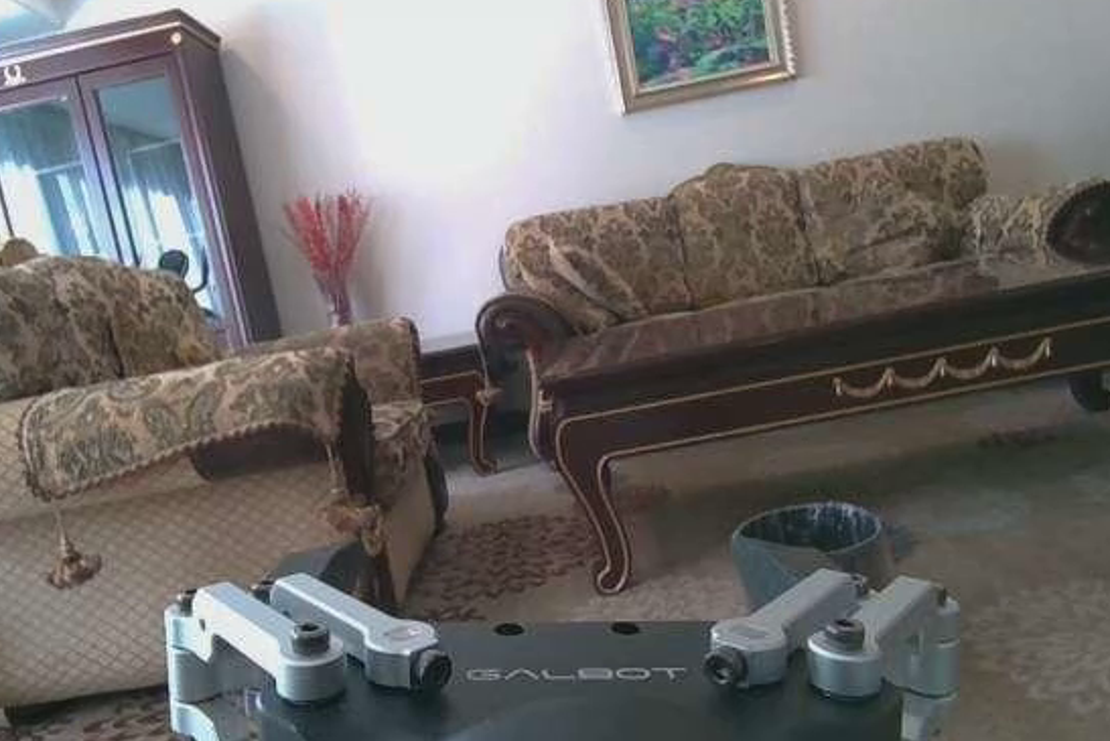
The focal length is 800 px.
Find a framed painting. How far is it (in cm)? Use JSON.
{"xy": [701, 13], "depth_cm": 356.1}
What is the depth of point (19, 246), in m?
1.891
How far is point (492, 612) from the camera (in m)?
1.803
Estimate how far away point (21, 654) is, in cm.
161.2
